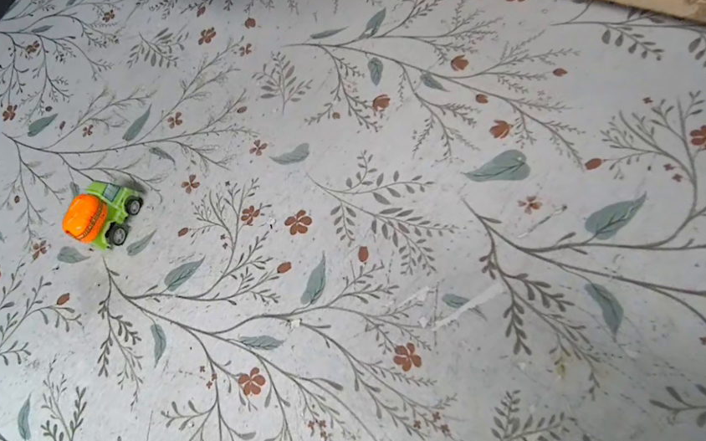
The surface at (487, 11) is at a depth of 0.390 metres.
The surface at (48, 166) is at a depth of 0.441 metres.
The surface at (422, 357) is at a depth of 0.299 metres.
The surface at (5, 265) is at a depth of 0.404 metres.
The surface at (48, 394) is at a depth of 0.343 metres.
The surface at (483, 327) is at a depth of 0.298 metres.
